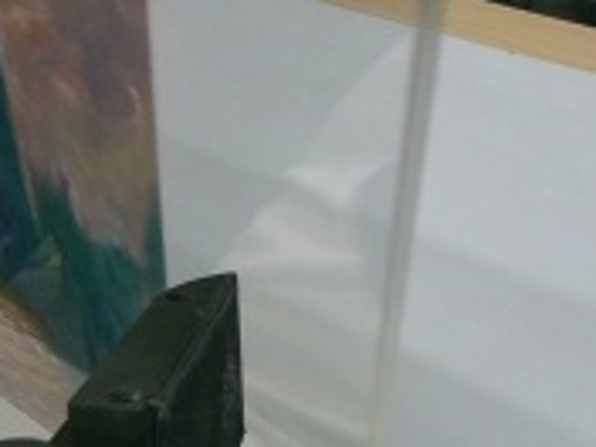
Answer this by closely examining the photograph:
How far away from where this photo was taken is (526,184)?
0.39 meters

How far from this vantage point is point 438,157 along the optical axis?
0.41m

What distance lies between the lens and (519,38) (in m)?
0.54

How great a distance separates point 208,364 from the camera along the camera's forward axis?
85mm

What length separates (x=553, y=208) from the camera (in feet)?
1.22

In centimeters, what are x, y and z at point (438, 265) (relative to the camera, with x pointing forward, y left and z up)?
(35.0, -6.8, -2.1)

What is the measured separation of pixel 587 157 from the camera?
1.308ft

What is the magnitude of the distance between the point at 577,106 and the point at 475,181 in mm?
96

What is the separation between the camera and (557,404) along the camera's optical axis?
0.28 meters

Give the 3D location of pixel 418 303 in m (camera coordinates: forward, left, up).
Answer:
(0.334, -0.056, -0.037)

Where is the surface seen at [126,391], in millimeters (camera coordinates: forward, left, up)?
(74, 17, -17)

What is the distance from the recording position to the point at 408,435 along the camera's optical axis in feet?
0.92

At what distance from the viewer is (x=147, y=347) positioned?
3.26 inches
